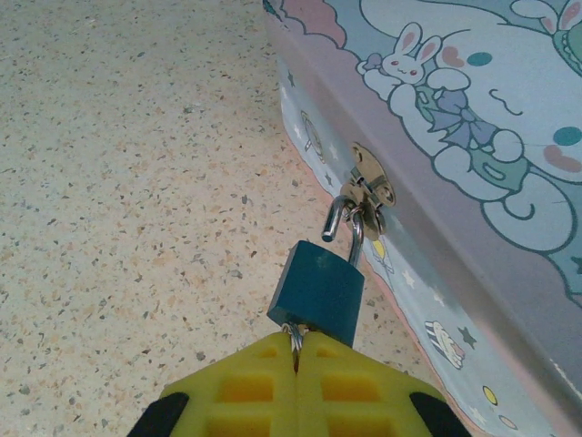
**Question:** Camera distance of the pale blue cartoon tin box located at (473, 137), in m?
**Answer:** 0.094 m

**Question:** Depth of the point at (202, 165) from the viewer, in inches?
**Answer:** 7.4 in

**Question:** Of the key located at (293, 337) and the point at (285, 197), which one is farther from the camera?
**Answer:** the point at (285, 197)

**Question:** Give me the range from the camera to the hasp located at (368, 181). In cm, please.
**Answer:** 10.7 cm

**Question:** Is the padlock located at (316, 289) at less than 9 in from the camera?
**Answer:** yep

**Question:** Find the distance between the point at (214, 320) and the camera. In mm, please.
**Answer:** 150 mm

